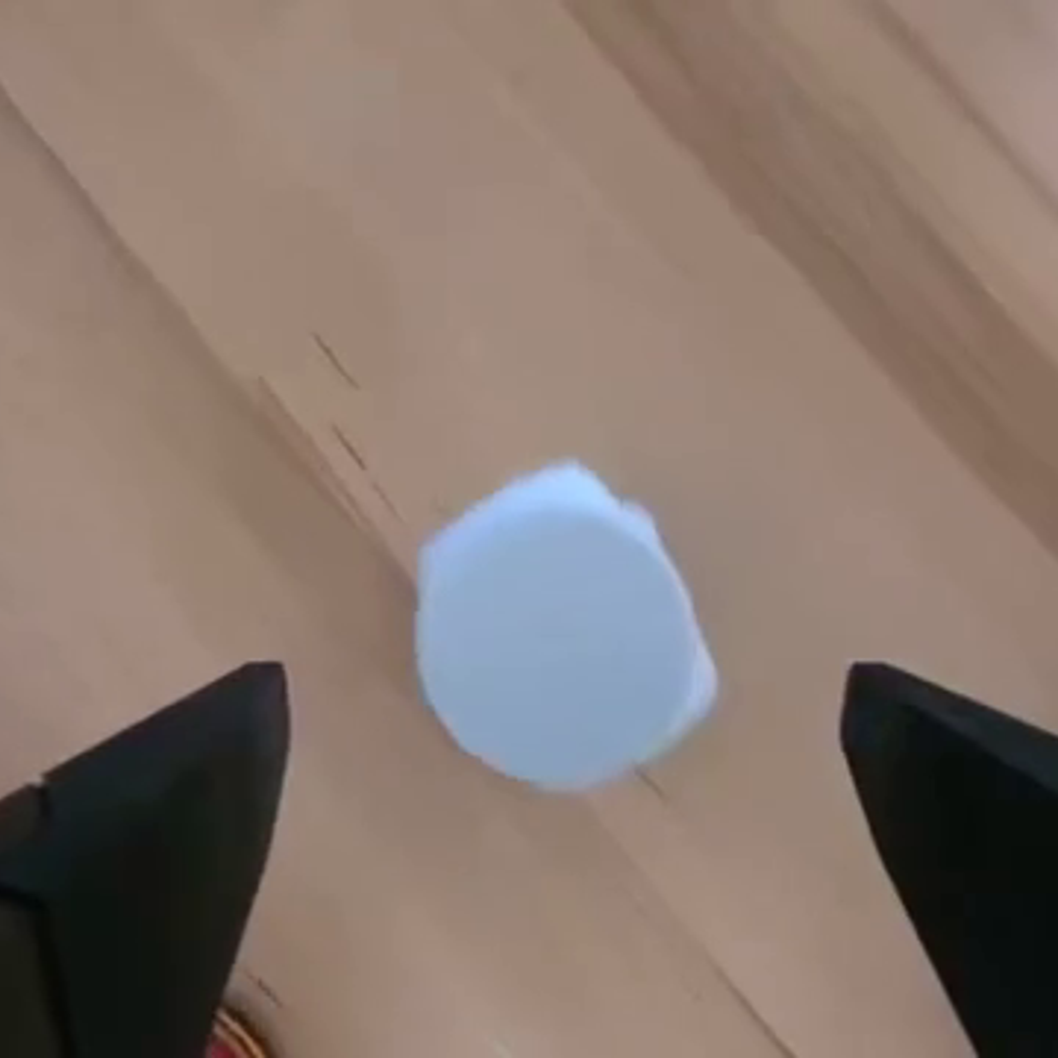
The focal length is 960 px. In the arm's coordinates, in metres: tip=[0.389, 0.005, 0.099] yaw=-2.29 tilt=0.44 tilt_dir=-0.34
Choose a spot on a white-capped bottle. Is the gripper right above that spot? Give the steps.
White-capped bottle: pixel (562, 630)
Where the gripper would land: (595, 672)
Error right in the image ≈ -0.005 m
Error up in the image ≈ 0.007 m
Image right, in the arm's axes = (cos(yaw), sin(yaw)) = (cos(-2.29), sin(-2.29)) = (-0.659, -0.752)
Image up, in the arm's axes = (-sin(yaw), cos(yaw)) = (0.752, -0.659)
Move = error right × image right + error up × image up = -0.005 × (-0.659, -0.752) + 0.007 × (0.752, -0.659) = (0.009, -0.001) m
New position = tip + move = (0.389, 0.005) + (0.009, -0.001) = (0.398, 0.004) m
Distance to move = √(0.009² + (-0.001)²) = 0.009 m
Lined up (within 0.02 m)? 0.009 < 0.02, so yes
